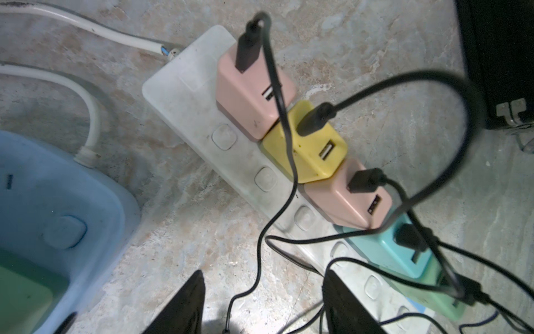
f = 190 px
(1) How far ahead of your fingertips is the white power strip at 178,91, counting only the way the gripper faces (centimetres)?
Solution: Approximately 7.8cm.
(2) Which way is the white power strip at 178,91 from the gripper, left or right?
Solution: Left.
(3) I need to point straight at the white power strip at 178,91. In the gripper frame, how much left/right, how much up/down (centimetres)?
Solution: Left by 6.0cm, up by 7.5cm.
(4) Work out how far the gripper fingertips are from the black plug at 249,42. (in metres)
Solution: Approximately 0.104m.
